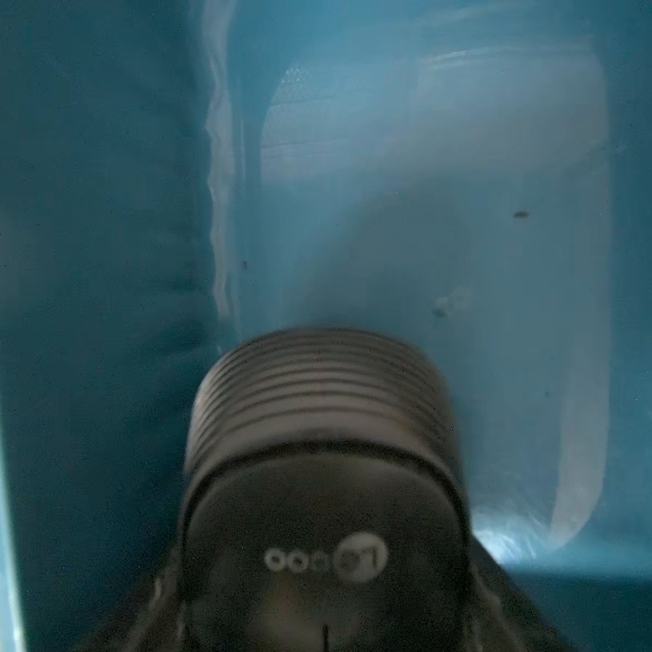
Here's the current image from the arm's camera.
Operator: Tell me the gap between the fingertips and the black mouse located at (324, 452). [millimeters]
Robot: 44
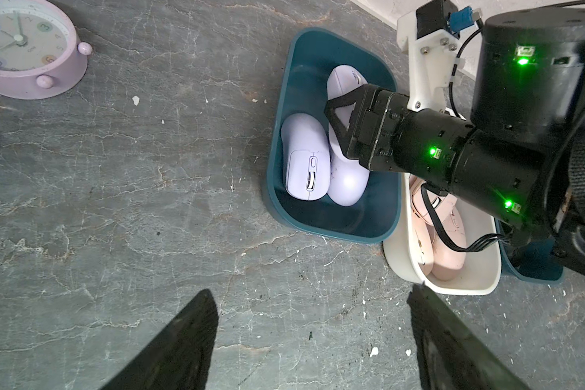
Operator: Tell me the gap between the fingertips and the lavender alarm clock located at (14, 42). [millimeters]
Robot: 343
